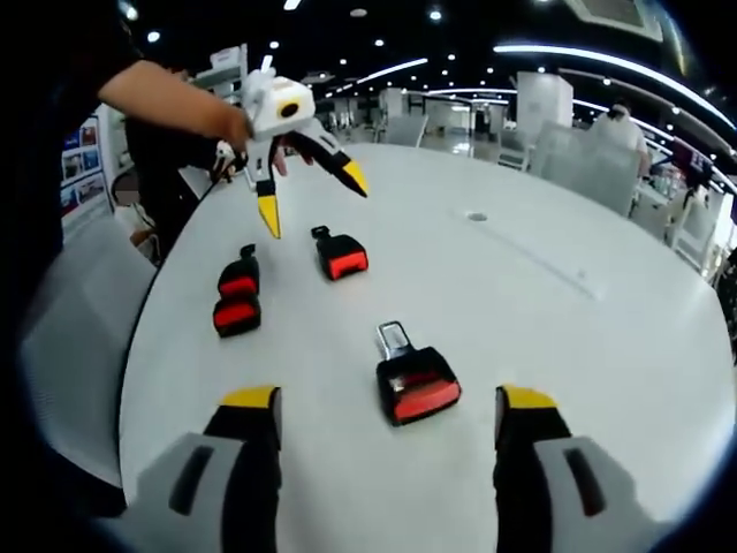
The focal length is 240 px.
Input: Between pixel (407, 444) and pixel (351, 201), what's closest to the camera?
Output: pixel (407, 444)
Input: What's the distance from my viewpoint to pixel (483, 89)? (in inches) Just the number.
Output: 155.6
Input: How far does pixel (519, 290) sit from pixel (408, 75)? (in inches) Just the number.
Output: 269.6
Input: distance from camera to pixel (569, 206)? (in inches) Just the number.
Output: 19.0
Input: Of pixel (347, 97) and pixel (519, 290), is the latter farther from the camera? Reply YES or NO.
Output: NO
